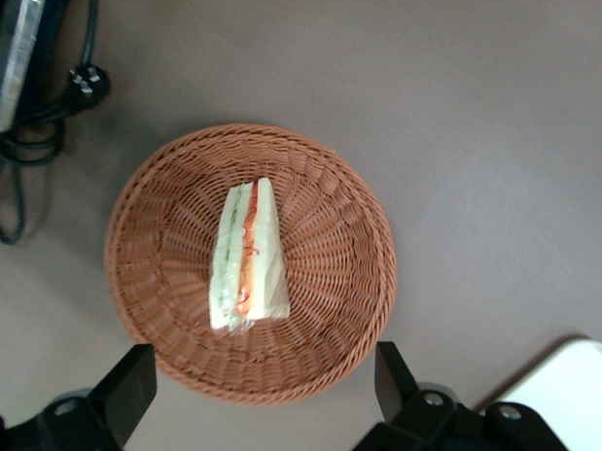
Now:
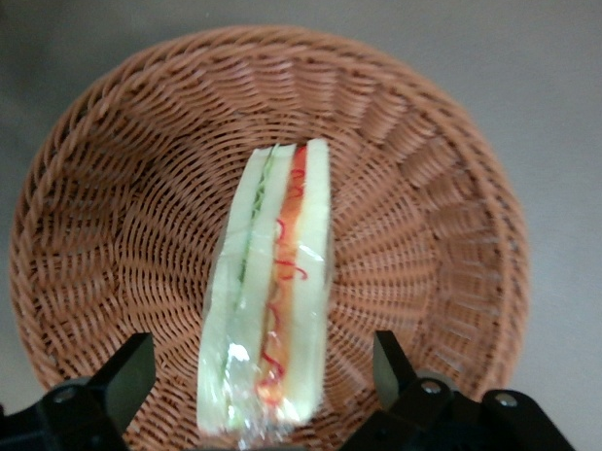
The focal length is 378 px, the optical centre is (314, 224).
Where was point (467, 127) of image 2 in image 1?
[339, 162]
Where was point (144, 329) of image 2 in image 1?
[182, 303]
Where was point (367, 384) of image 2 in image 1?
[322, 321]
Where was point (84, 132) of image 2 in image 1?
[137, 193]
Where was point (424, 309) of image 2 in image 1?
[348, 269]
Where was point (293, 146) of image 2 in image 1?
[251, 183]
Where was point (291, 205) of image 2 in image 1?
[250, 217]
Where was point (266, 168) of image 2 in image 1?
[237, 198]
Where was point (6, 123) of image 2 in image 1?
[88, 191]
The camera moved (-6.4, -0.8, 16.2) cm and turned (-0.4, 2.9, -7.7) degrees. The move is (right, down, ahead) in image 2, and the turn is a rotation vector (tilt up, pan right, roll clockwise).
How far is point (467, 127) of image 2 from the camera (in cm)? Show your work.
Match in image 1: (339, 162)
Lens distortion: small
Without the rotation = (339, 162) rotated by (0.4, -2.9, 7.7) degrees = (328, 162)
Disparity in x = 328 − 467 = -139 px
Pixels from centre = 328 − 314 = 14 px
Depth = (focal length × move right − pixels from centre × move ahead) / disparity = (378 × (-6.4) − 14 × 16.2) / (-139) = (-2419.2 − 226.8) / (-139) = -2646 / (-139) = 19.0 cm
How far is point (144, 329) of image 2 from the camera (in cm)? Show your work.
Match in image 1: (182, 303)
Lens distortion: small
Without the rotation = (182, 303) rotated by (0.4, -2.9, 7.7) degrees = (151, 282)
Disparity in y = 282 − 329 = -47 px
Pixels from centre = 282 − 224 = 58 px
Depth = (focal length × move down − pixels from centre × move ahead) / disparity = (378 × (-0.8) − 58 × 16.2) / (-47) = (-302.4 − 939.6) / (-47) = -1242 / (-47) = 26.4 cm
